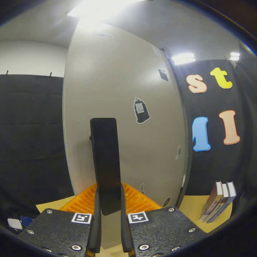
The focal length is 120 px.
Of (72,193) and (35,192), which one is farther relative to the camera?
(72,193)

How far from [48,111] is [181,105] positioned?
117.9 centimetres

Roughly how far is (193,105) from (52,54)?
2.264 metres

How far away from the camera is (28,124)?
2.618 feet

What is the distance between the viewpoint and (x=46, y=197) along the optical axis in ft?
2.485

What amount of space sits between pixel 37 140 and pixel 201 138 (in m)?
1.498

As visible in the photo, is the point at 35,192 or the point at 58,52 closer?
the point at 35,192

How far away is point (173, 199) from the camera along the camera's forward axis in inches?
12.91

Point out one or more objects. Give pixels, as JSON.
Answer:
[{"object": "pale wall", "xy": [112, 89]}]

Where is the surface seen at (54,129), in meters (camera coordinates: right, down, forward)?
(-0.734, 0.008, 1.016)

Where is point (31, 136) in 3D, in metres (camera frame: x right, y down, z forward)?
(-0.886, 0.080, 0.813)

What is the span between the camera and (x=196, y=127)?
0.935m

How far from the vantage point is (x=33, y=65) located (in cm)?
102.9

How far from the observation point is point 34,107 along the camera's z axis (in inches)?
34.18

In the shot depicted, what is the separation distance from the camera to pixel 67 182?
986 millimetres

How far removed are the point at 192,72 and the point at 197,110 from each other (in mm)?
482

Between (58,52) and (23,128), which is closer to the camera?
(23,128)

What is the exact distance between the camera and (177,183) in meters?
0.337
